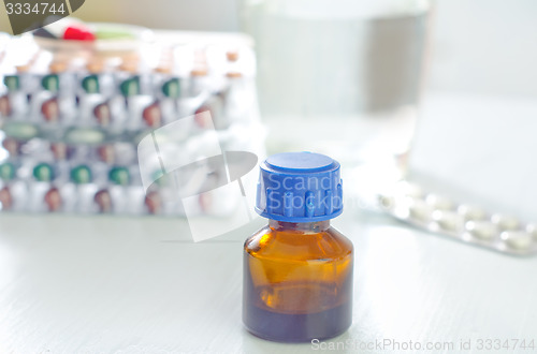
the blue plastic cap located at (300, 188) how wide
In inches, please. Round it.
It's about 1 in across.

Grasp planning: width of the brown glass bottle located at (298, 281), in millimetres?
Maybe 30 mm.

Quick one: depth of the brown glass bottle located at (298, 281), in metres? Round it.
That's 0.34 m.

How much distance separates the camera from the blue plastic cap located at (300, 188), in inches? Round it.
Its depth is about 13 in.

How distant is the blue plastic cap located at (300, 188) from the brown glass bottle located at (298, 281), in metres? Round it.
Roughly 0.03 m in a straight line.

